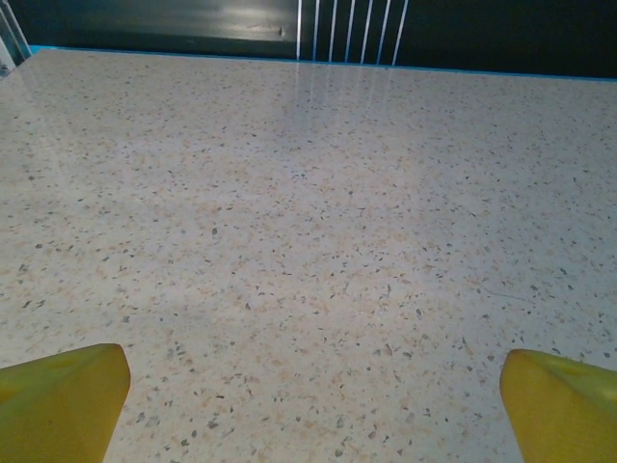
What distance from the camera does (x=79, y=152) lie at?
27.4cm

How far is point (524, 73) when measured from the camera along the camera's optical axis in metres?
0.447

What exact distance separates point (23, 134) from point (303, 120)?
0.718ft

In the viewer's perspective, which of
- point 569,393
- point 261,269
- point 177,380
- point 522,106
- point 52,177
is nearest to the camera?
point 569,393

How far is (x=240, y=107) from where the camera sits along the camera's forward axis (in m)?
0.329

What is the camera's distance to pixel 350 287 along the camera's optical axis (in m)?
0.207

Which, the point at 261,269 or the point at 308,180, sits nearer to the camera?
the point at 261,269

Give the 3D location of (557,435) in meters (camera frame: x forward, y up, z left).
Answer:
(0.067, -0.037, -0.045)

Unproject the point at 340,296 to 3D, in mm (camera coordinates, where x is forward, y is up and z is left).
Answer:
(203, -35, -17)

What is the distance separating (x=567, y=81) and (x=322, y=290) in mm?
397

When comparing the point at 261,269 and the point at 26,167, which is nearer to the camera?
the point at 261,269

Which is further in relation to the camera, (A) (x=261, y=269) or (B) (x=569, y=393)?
(A) (x=261, y=269)

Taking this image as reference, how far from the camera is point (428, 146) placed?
30.6 cm

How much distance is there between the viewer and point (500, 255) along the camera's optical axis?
0.755 feet

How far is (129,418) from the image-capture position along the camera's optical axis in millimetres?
156

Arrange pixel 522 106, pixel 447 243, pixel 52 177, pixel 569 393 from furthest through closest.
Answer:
pixel 522 106
pixel 52 177
pixel 447 243
pixel 569 393

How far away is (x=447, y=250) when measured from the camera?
0.230m

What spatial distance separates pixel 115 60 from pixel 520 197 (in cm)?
39.7

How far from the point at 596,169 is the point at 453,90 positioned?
0.488 feet

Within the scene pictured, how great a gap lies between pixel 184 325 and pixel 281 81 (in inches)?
10.55

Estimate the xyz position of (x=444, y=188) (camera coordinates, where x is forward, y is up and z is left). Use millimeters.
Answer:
(271, 31, -99)

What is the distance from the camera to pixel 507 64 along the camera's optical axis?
1.440 ft

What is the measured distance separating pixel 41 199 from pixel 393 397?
242mm
